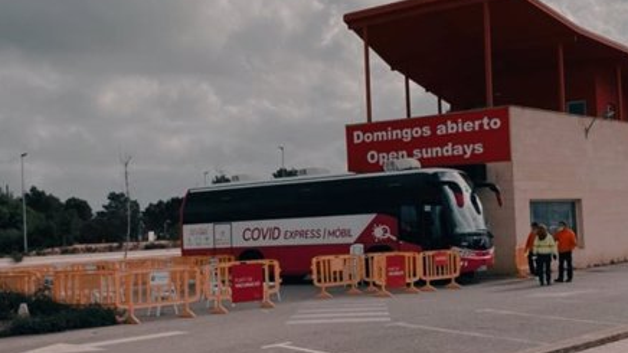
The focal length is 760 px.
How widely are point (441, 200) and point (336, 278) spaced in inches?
164

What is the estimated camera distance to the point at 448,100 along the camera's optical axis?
40.7 metres

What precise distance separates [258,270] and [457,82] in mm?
24970

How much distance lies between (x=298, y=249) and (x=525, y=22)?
491 inches

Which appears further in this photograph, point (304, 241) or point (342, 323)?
point (304, 241)

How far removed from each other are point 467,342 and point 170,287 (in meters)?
7.78

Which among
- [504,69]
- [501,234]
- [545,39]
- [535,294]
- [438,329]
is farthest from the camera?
[504,69]

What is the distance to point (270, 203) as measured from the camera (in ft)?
85.8

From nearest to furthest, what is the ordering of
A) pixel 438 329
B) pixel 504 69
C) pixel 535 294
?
pixel 438 329 → pixel 535 294 → pixel 504 69

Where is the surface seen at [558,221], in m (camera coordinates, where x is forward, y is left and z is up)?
(27.50, -9.04, -1.65)

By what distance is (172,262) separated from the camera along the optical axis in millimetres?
23131

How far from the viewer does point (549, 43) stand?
31.4 m

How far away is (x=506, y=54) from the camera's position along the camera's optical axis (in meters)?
33.8

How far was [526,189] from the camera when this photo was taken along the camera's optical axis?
2563 centimetres

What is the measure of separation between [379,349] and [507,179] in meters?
15.9

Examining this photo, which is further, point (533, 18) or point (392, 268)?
point (533, 18)

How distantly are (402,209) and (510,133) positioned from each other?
16.3ft

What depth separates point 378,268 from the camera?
62.9ft

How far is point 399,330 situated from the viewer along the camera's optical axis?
40.5ft

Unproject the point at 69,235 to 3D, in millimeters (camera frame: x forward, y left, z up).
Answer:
(80240, 25354, -6168)

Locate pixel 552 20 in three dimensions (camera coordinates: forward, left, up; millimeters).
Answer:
(28280, -9028, 5893)

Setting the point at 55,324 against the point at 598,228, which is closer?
the point at 55,324

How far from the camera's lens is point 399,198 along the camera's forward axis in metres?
23.2
